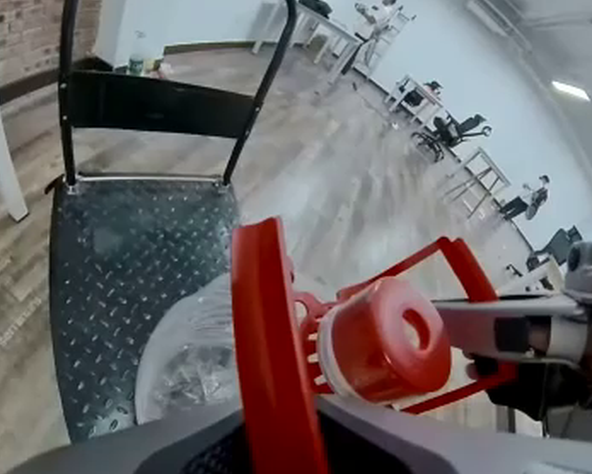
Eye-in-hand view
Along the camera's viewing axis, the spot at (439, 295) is 162 cm out.
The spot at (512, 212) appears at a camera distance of 491 cm.
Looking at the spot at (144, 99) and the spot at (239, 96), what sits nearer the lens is the spot at (144, 99).
